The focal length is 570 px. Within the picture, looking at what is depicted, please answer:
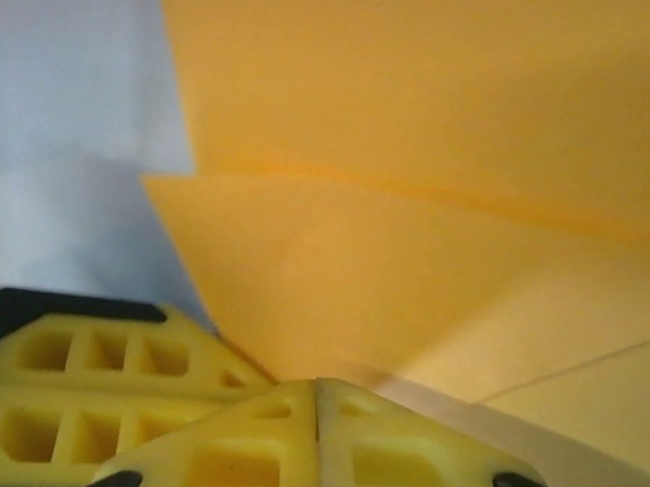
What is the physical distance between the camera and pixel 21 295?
5.06 inches

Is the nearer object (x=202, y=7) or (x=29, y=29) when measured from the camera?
(x=202, y=7)

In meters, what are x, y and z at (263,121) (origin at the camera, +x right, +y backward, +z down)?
(-0.011, -0.101, -0.022)

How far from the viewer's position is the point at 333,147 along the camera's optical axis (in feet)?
0.301

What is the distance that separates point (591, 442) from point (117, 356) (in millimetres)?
97

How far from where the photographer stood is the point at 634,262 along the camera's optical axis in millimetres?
67

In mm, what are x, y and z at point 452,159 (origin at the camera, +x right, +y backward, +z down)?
(17, -78, -12)

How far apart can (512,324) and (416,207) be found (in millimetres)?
21

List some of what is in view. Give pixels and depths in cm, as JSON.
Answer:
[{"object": "sheet", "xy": [460, 74], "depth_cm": 7.2}]

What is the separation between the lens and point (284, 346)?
0.408ft

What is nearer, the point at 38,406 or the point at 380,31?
the point at 380,31

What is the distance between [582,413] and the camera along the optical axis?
8.0 cm

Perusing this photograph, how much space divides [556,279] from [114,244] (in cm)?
13.1

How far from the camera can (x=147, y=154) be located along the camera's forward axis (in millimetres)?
134

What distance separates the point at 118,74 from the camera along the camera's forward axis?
0.425ft

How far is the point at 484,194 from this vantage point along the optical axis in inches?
3.01

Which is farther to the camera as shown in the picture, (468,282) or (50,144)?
(50,144)

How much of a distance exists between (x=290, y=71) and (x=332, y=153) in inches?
0.59
